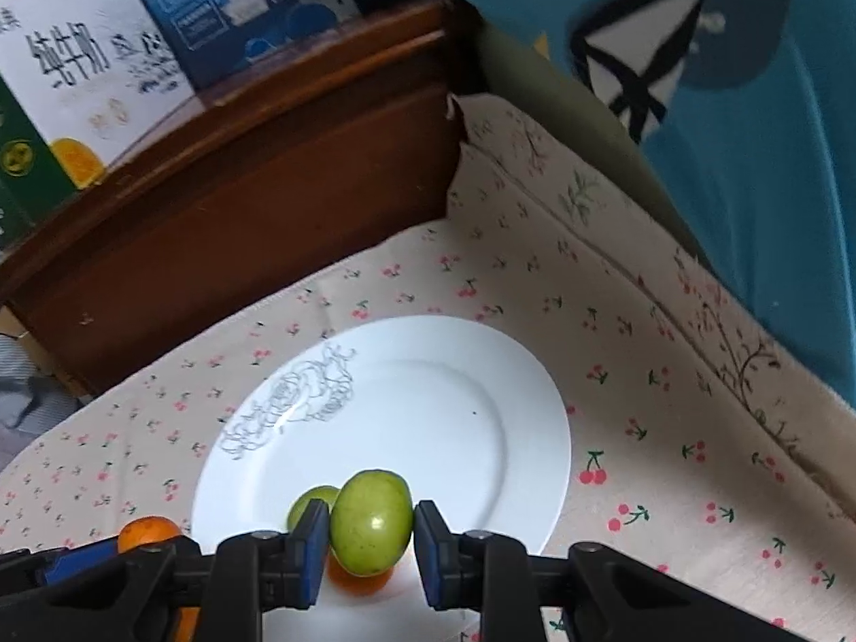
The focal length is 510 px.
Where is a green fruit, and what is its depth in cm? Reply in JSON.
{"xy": [373, 507], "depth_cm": 14.1}
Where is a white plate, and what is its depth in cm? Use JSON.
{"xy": [449, 403], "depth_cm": 26.5}
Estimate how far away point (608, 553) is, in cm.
8.4
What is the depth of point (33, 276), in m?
0.371
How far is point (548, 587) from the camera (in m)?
0.089
